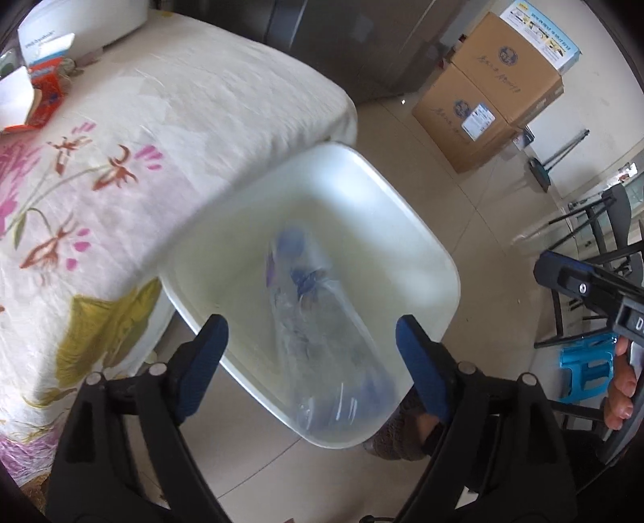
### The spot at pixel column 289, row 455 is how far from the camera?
It's about 33.5 cm away.

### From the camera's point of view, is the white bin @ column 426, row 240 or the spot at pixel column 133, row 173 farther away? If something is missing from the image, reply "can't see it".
My answer is the white bin @ column 426, row 240.

